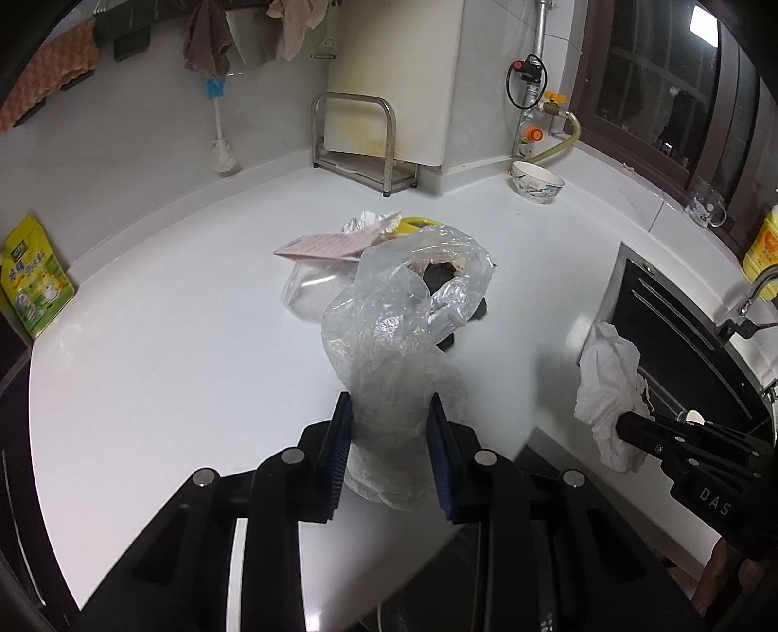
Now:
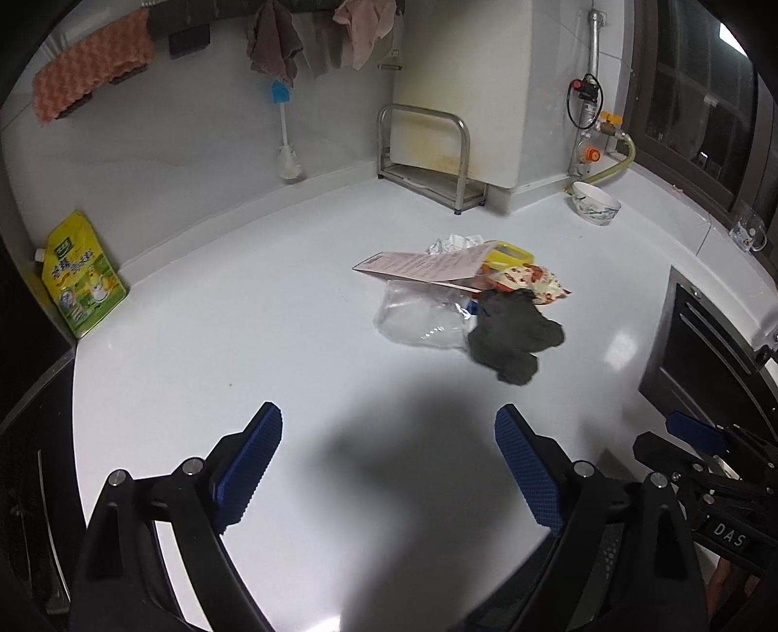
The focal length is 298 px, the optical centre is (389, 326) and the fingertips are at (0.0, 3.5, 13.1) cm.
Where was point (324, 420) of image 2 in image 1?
[235, 402]
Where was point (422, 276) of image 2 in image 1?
[328, 253]
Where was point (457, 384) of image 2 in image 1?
[359, 361]
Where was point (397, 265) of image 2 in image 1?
[311, 246]
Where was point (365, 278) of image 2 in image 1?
[283, 261]
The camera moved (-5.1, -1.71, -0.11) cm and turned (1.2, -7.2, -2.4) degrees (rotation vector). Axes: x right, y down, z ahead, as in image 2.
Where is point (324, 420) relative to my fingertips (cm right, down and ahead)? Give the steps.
In image 1: (235, 402)
Lens distortion: too large to triangulate
Depth by eye ≈ 23.5 cm
Right of the camera ≈ -5.4 cm
Down from the camera ≈ 7.9 cm
From the fingertips = (right, down, depth) - fingertips = (-5.4, 7.9, 23.5) - (0.0, 3.5, 13.1) = (-5.4, 4.4, 10.4) cm
Is that point where the fingertips would close? no
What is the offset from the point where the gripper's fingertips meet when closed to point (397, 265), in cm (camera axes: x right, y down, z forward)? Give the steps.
In image 1: (311, 246)
Lens distortion: too large to triangulate
Depth by eye ≈ 35.8 cm
Right of the camera ≈ 1.1 cm
Down from the camera ≈ -7.4 cm
From the fingertips = (right, down, depth) - fingertips = (1.1, -7.4, 35.8) - (0.0, 3.5, 13.1) = (1.1, -10.9, 22.7) cm
Is that point where the fingertips would close? no
